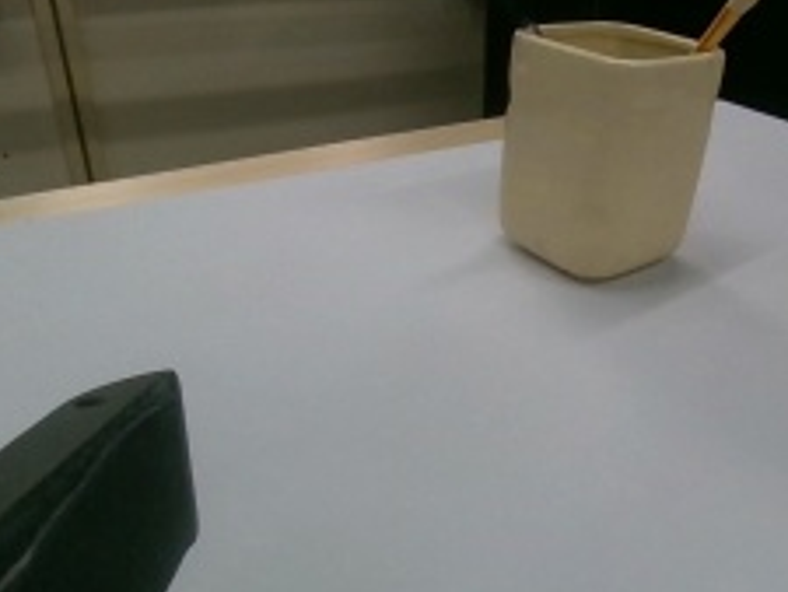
What distance separates the cream square cup at 604,145 from the camera (mm)? Format: JSON
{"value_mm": 339}
Can I get the width of the cream square cup at 604,145 (mm)? Format: JSON
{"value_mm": 99}
